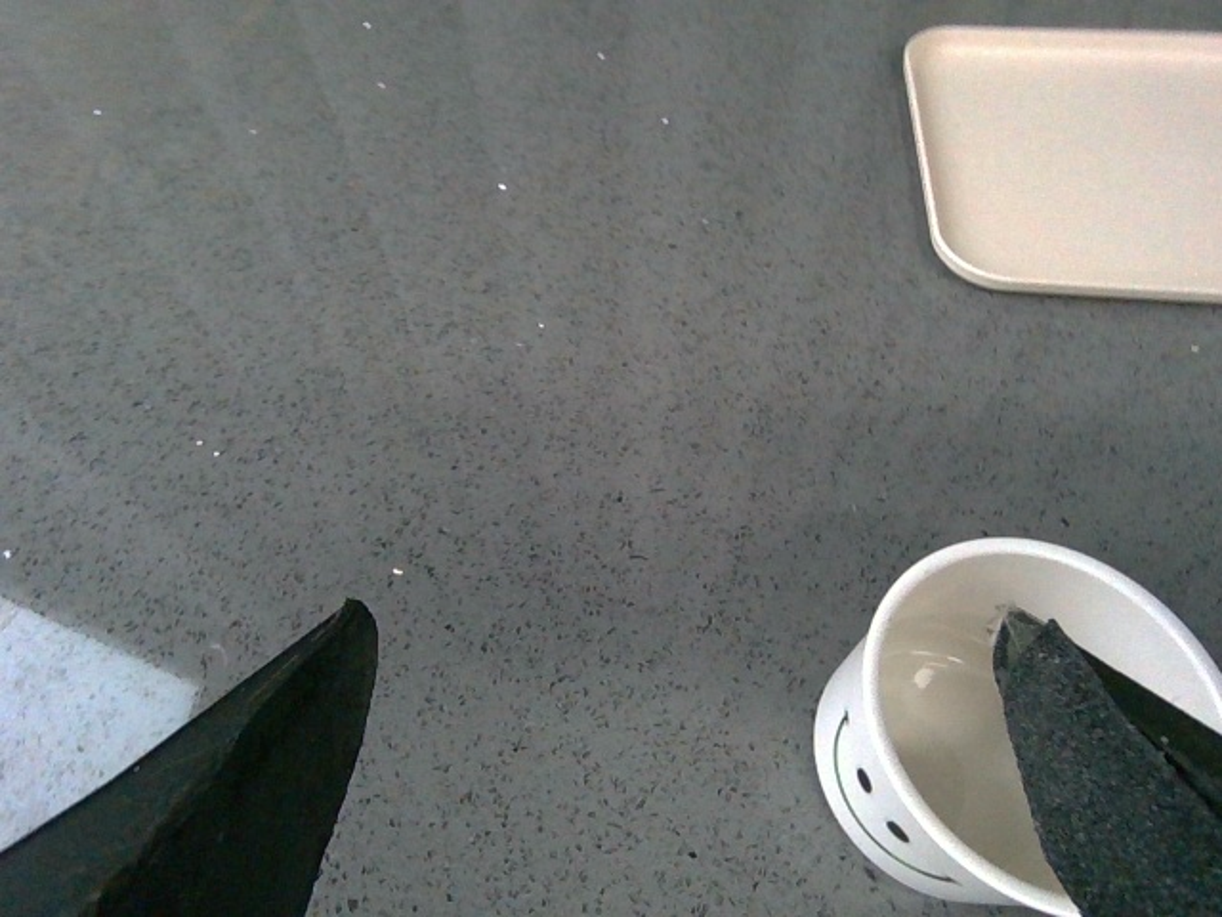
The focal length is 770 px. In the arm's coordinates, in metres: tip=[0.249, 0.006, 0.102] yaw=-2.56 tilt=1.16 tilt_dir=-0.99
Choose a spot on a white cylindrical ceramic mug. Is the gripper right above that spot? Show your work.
White cylindrical ceramic mug: at (881, 759)
Spot straight below the gripper: (628, 868)
Error right in the picture: about 0.058 m
Error up in the picture: about 0.010 m
Picture right, in the arm's axes = (cos(yaw), sin(yaw)) = (cos(-2.56), sin(-2.56)) = (-0.836, -0.549)
Picture up, in the arm's axes = (-sin(yaw), cos(yaw)) = (0.549, -0.836)
Move = error right * picture right + error up * picture up = 0.058 * (-0.836, -0.549) + 0.010 * (0.549, -0.836) = (-0.043, -0.040) m
Target = tip + move = (0.249, 0.006) + (-0.043, -0.040) = (0.206, -0.034) m
Distance to move = sqrt((-0.043)^2 + (-0.040)^2) = 0.059 m
Lined up (within 0.02 m)? 0.059 >= 0.02, so no
